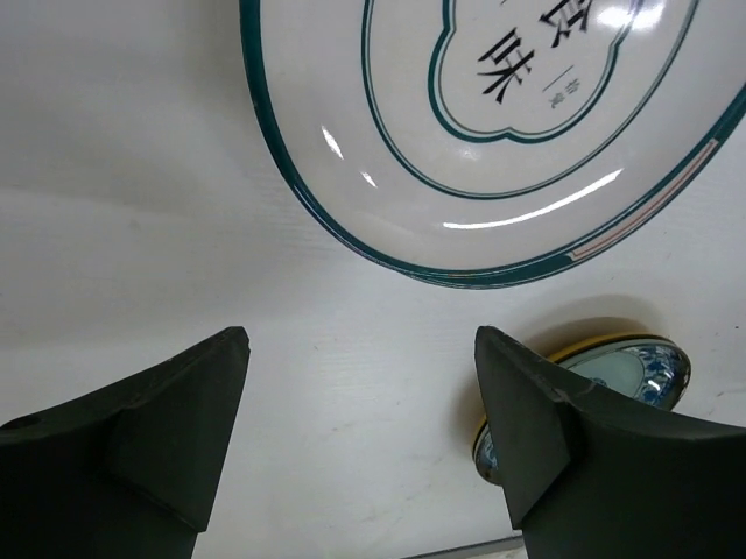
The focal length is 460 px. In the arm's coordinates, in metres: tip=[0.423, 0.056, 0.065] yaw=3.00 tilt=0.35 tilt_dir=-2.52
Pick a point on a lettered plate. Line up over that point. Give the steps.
Lettered plate: pixel (474, 142)
Spot straight below the gripper: (331, 256)
Offset right in the picture ≈ 0.056 m
Offset up in the picture ≈ 0.043 m
Picture right, in the arm's axes = (cos(yaw), sin(yaw)) = (cos(3.00), sin(3.00)) = (-0.990, 0.141)
Picture up, in the arm's axes = (-sin(yaw), cos(yaw)) = (-0.141, -0.990)
Move = offset right × picture right + offset up × picture up = 0.056 × (-0.990, 0.141) + 0.043 × (-0.141, -0.990) = (-0.062, -0.035) m
New position = tip + move = (0.423, 0.056) + (-0.062, -0.035) = (0.361, 0.021) m
Distance to move = √((-0.062)² + (-0.035)²) = 0.071 m
Lined up already (within 0.02 m)? 0.071 ≥ 0.02, so no
